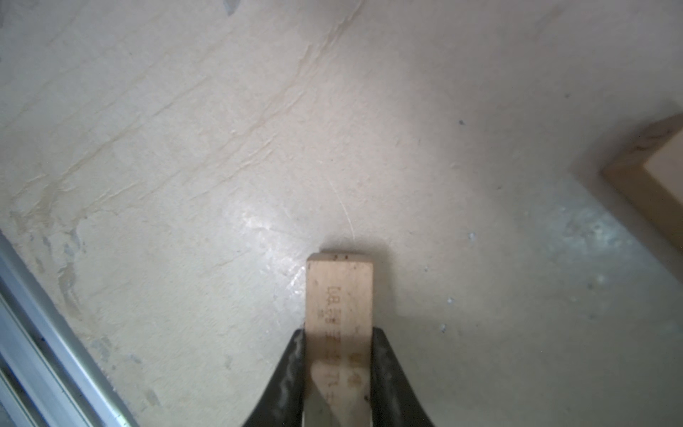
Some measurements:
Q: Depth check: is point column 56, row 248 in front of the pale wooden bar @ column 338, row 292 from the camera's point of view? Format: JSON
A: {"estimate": false}
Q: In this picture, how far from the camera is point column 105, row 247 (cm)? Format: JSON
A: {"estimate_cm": 12.3}
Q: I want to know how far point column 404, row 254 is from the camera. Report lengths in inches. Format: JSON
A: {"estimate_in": 3.9}
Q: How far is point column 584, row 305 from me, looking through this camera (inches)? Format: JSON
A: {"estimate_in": 3.6}
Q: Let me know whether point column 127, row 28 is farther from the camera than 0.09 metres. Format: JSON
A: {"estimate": true}
